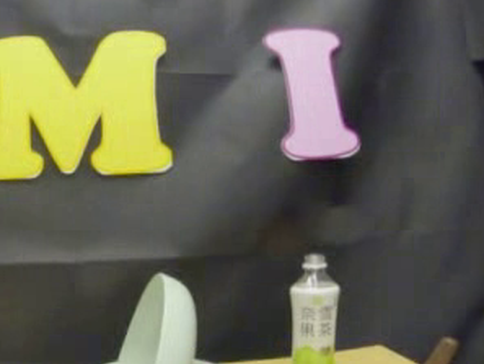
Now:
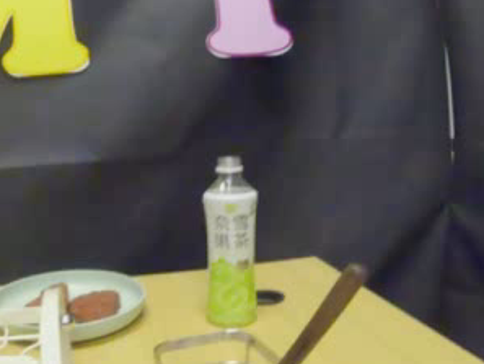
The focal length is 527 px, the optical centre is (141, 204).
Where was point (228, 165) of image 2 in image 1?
[314, 262]
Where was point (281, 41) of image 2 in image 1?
[349, 144]
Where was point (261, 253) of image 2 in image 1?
[339, 342]
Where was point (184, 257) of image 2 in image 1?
[262, 347]
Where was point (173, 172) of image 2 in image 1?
[249, 269]
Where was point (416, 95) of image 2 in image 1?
[472, 189]
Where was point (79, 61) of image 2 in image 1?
[162, 161]
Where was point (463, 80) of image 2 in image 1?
out of view
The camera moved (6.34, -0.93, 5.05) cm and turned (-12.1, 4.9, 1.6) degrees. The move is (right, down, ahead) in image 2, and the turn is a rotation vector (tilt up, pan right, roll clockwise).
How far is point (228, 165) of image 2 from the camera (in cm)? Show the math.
Match in image 1: (314, 262)
Lens distortion: too large to triangulate
Depth ~ 59.0 cm
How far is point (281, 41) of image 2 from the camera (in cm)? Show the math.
Match in image 1: (349, 144)
Lens distortion: too large to triangulate
Depth ~ 88.9 cm
